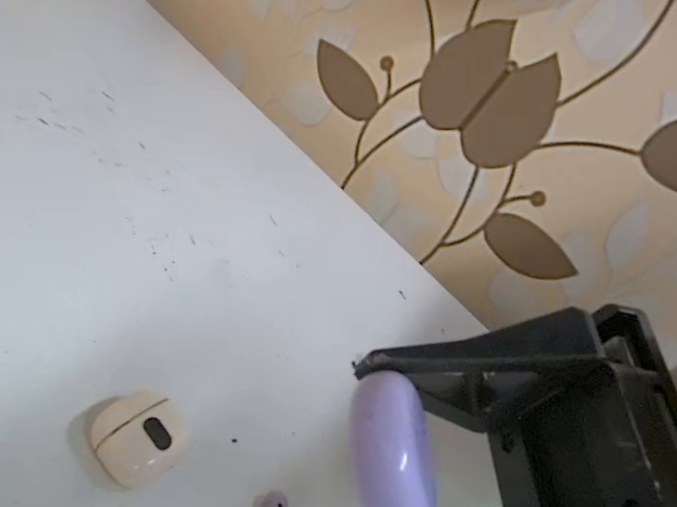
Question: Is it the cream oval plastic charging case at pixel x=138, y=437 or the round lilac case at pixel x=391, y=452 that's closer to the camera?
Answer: Of the cream oval plastic charging case at pixel x=138, y=437 and the round lilac case at pixel x=391, y=452, the lower depth value goes to the round lilac case.

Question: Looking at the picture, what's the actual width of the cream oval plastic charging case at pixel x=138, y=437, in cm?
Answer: A grasp on the cream oval plastic charging case at pixel x=138, y=437 requires a jaw opening of about 4.9 cm.

